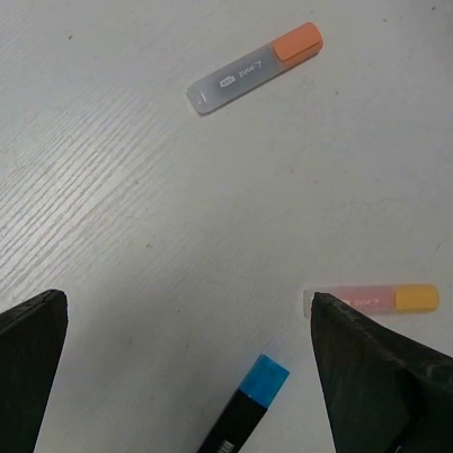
How far left/right must the TCP travel to sit in line with the blue-tipped black marker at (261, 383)? Measure in mm. Return JSON. Use signs: + is left. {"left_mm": -49}
What is the remaining forward travel for the fingers to reach the blue-tipped black marker? Measure in mm. Return JSON. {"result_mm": 51}
